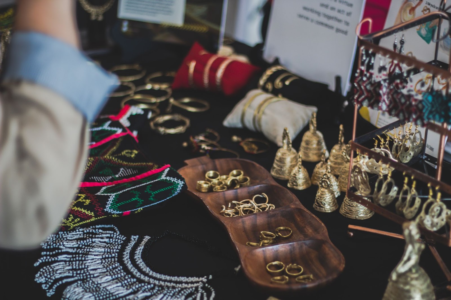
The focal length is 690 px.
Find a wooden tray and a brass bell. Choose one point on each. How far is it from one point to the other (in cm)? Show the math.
Wooden tray: pixel (250, 226), depth ~ 90.3 cm
Brass bell: pixel (284, 158), depth ~ 101.5 cm
Difference across the image ~ 10.4 cm
Depth difference = 101.5 - 90.3 = 11.2 cm
Straight-line distance = sqrt(difference across the image**2 + depth difference**2) = sqrt(10.4**2 + 11.2**2) = 15.3 cm
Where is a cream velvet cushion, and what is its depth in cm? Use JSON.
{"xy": [270, 115], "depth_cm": 112.1}
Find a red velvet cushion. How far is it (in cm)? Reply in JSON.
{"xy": [229, 75], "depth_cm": 126.4}
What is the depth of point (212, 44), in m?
1.405
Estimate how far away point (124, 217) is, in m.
0.933
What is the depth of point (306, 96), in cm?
116.1
